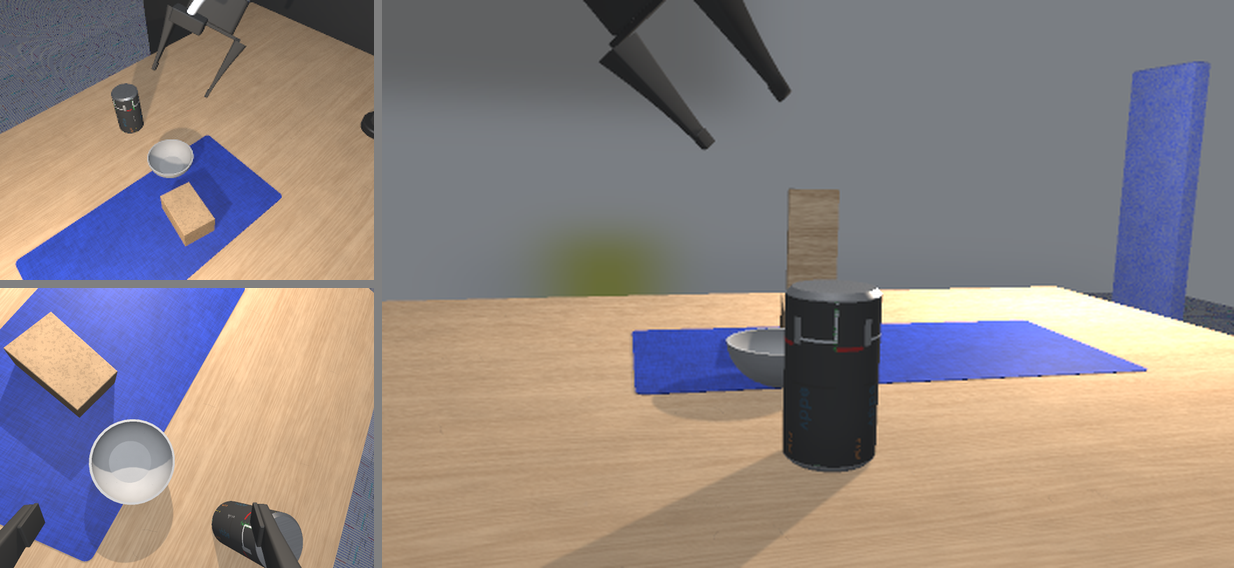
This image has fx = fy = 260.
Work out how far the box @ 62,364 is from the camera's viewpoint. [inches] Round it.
12 inches, roughly.
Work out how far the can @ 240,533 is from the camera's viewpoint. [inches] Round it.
12 inches, roughly.
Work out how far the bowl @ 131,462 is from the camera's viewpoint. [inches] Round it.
14 inches, roughly.
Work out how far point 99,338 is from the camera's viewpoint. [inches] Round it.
15 inches, roughly.
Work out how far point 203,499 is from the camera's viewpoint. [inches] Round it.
16 inches, roughly.
